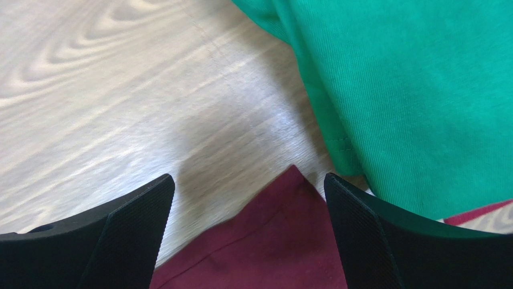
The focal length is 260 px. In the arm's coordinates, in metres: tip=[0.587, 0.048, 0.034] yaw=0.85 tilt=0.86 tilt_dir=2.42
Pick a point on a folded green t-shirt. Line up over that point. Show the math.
Folded green t-shirt: pixel (409, 90)
Where the gripper would land: (249, 178)
Gap right in the picture ≈ 0.066 m
Gap up in the picture ≈ 0.042 m
Picture right, in the arm's axes = (cos(yaw), sin(yaw)) = (cos(0.85), sin(0.85)) = (0.660, 0.751)
Picture up, in the arm's axes = (-sin(yaw), cos(yaw)) = (-0.751, 0.660)
Move = gap right · picture right + gap up · picture up = 0.066 · (0.660, 0.751) + 0.042 · (-0.751, 0.660) = (0.012, 0.077) m
New position = tip + move = (0.587, 0.048) + (0.012, 0.077) = (0.599, 0.125) m
Distance to move = √(0.012² + 0.077²) = 0.078 m
Lined up before moving (within 0.02 m)? 0.078 ≥ 0.02, so no
